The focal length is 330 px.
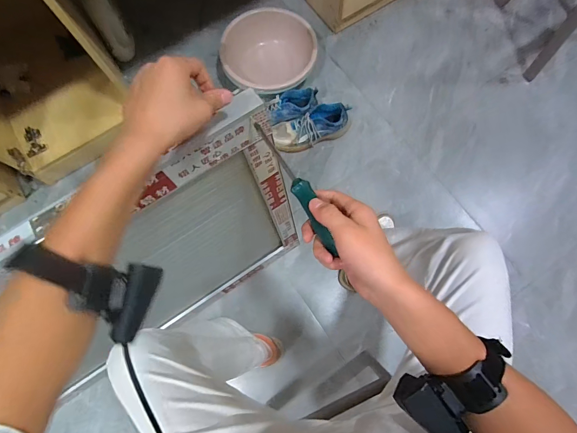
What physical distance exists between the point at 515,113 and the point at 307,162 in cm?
75.2

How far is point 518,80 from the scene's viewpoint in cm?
115.3

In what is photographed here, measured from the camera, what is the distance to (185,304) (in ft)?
3.018

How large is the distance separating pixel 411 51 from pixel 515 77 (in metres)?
0.373

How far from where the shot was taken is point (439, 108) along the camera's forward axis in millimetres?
1145

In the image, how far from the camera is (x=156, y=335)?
575mm

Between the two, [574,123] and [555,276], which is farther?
[574,123]

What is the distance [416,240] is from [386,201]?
40.5cm

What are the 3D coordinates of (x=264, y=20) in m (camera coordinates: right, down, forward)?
(-0.078, -0.644, 1.079)

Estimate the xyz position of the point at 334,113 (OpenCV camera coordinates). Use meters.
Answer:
(0.147, -0.329, 1.048)

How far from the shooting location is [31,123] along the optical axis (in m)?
1.144

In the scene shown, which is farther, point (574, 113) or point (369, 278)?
point (574, 113)

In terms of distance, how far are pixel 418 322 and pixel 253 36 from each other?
3.560 ft

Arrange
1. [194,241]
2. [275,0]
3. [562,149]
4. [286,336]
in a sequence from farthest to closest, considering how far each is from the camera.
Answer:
[275,0], [562,149], [286,336], [194,241]

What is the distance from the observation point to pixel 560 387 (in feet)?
3.035

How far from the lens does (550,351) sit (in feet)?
3.082

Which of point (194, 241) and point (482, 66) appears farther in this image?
point (482, 66)

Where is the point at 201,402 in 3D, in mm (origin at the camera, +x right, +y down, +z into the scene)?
(-136, 293, 520)

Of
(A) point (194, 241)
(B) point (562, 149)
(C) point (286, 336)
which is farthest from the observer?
(B) point (562, 149)

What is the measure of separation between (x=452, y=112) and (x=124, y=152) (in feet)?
3.803

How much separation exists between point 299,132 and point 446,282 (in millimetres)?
693

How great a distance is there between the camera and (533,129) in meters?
1.129

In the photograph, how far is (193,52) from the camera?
1271 mm
